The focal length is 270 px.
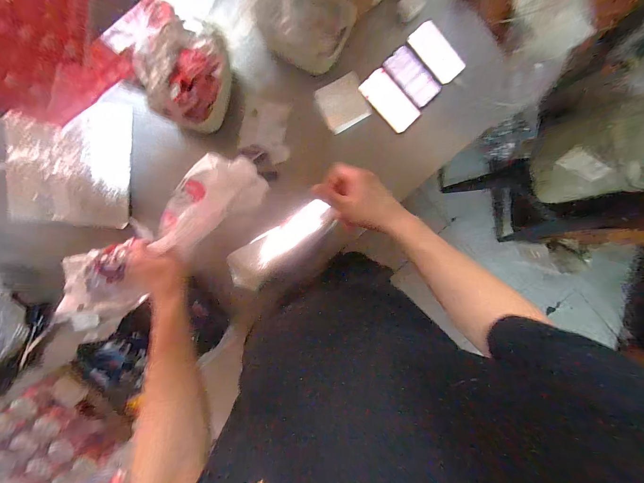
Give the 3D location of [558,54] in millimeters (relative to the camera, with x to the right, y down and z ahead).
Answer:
(572, -454, 655)

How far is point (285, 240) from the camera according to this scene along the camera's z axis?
0.590 meters

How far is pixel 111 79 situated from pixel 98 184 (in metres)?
0.485

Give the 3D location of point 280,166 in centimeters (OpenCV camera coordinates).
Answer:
(-11.0, -19.8, 71.5)

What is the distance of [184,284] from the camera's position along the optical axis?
465mm

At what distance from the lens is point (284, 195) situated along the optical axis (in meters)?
0.752

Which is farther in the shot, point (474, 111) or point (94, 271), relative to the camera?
point (474, 111)

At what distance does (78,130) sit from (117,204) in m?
0.200

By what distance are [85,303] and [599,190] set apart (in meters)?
1.546

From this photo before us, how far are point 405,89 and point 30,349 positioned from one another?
1.139 meters

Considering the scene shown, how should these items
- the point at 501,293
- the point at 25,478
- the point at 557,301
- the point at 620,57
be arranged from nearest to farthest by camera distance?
1. the point at 501,293
2. the point at 25,478
3. the point at 620,57
4. the point at 557,301

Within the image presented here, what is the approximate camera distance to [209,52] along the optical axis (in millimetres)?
573

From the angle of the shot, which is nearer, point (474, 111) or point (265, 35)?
point (265, 35)

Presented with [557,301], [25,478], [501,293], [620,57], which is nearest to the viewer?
[501,293]

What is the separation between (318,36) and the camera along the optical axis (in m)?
0.616

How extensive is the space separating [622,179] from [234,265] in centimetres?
119.0

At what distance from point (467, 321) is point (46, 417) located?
89.9 cm

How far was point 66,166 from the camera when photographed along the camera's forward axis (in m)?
0.673

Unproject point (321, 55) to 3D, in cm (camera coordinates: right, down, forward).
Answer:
(-0.1, -44.1, 64.0)

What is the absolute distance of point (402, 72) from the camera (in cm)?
67.9

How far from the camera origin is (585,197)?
1.002 metres

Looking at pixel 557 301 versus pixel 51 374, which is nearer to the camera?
pixel 51 374

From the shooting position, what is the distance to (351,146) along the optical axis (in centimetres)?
71.8
